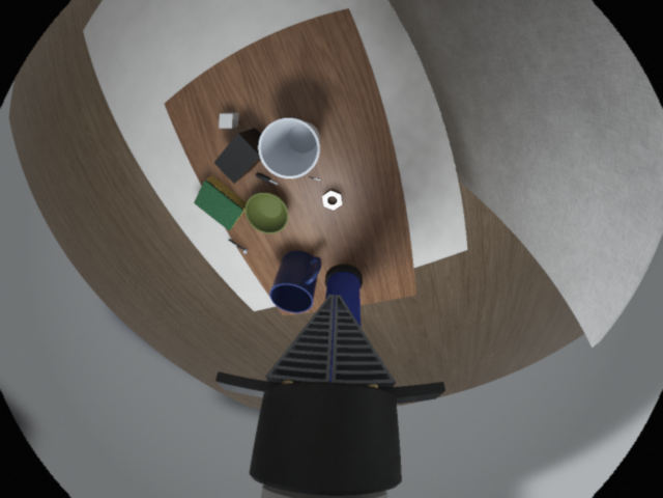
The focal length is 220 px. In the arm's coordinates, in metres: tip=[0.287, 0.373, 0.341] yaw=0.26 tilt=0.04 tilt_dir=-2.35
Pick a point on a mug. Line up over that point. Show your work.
Mug: pixel (298, 276)
Where the gripper would land: (344, 170)
Offset right in the image ≈ -0.079 m
Offset up in the image ≈ -0.188 m
Image right, in the arm's axes = (cos(yaw), sin(yaw)) = (cos(0.26), sin(0.26)) = (0.966, 0.257)
Image up, in the arm's axes = (-sin(yaw), cos(yaw)) = (-0.257, 0.966)
Move = offset right × image right + offset up × image up = -0.079 × (0.966, 0.257) + (-0.188) × (-0.257, 0.966) = (-0.028, -0.202) m
Target = tip + move = (0.287, 0.373) + (-0.028, -0.202) = (0.259, 0.171) m
Length of the move = √((-0.028)² + (-0.202)²) = 0.204 m
Already lined up (within 0.02 m)? 0.204 ≥ 0.02, so no
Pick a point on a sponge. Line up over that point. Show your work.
Sponge: pixel (220, 202)
Where the gripper would land: (344, 170)
Offset right in the image ≈ -0.243 m
Offset up in the image ≈ -0.055 m
Image right, in the arm's axes = (cos(yaw), sin(yaw)) = (cos(0.26), sin(0.26)) = (0.966, 0.257)
Image up, in the arm's axes = (-sin(yaw), cos(yaw)) = (-0.257, 0.966)
Move = offset right × image right + offset up × image up = -0.243 × (0.966, 0.257) + (-0.055) × (-0.257, 0.966) = (-0.221, -0.116) m
Target = tip + move = (0.287, 0.373) + (-0.221, -0.116) = (0.066, 0.257) m
Length of the move = √((-0.221)² + (-0.116)²) = 0.250 m
Already lined up (within 0.02 m)? 0.250 ≥ 0.02, so no
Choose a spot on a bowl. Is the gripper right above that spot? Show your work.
Bowl: pixel (266, 213)
Where the gripper would land: (344, 170)
Offset right in the image ≈ -0.155 m
Offset up in the image ≈ -0.092 m
Image right, in the arm's axes = (cos(yaw), sin(yaw)) = (cos(0.26), sin(0.26)) = (0.966, 0.257)
Image up, in the arm's axes = (-sin(yaw), cos(yaw)) = (-0.257, 0.966)
Move = offset right × image right + offset up × image up = -0.155 × (0.966, 0.257) + (-0.092) × (-0.257, 0.966) = (-0.126, -0.129) m
Target = tip + move = (0.287, 0.373) + (-0.126, -0.129) = (0.161, 0.244) m
Length of the move = √((-0.126)² + (-0.129)²) = 0.180 m
Lined up (within 0.02 m)? 0.180 ≥ 0.02, so no
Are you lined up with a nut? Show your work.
Nut: pixel (332, 203)
Where the gripper would land: (344, 170)
Offset right in the image ≈ -0.021 m
Offset up in the image ≈ -0.065 m
Image right, in the arm's axes = (cos(yaw), sin(yaw)) = (cos(0.26), sin(0.26)) = (0.966, 0.257)
Image up, in the arm's axes = (-sin(yaw), cos(yaw)) = (-0.257, 0.966)
Move = offset right × image right + offset up × image up = -0.021 × (0.966, 0.257) + (-0.065) × (-0.257, 0.966) = (-0.004, -0.068) m
Target = tip + move = (0.287, 0.373) + (-0.004, -0.068) = (0.283, 0.305) m
Length of the move = √((-0.004)² + (-0.068)²) = 0.068 m
Lined up (within 0.02 m)? 0.068 ≥ 0.02, so no
